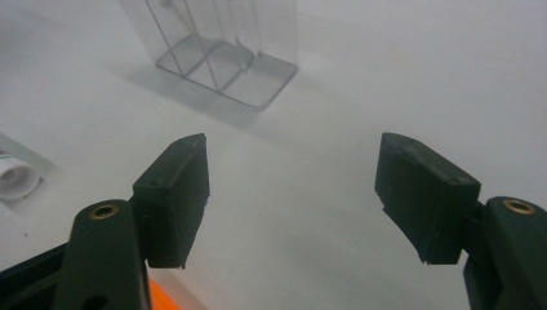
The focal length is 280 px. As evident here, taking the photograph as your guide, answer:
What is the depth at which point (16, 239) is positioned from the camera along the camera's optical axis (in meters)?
0.18

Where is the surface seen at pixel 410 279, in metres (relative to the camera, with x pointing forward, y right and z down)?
(0.143, 0.071, 0.064)

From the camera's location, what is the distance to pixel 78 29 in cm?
31.2

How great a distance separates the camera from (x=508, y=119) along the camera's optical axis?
19.1 cm

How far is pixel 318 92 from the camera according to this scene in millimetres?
221

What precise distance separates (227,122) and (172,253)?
14.8 centimetres

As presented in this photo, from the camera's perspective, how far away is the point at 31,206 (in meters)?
0.19

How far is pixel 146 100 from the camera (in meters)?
0.24

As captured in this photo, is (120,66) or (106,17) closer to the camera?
(120,66)

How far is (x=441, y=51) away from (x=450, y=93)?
0.05 m

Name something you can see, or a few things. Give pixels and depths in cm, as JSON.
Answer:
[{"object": "box", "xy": [219, 44], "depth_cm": 17.7}]

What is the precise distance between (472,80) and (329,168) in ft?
0.45

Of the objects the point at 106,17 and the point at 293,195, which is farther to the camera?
the point at 106,17

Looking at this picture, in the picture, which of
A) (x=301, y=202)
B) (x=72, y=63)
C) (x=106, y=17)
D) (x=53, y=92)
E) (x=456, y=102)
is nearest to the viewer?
(x=301, y=202)

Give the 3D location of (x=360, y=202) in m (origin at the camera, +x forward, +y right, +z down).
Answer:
(0.168, 0.053, 0.028)

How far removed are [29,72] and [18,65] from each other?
23 millimetres

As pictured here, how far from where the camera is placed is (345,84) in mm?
223

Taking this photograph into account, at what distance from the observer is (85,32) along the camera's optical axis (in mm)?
306
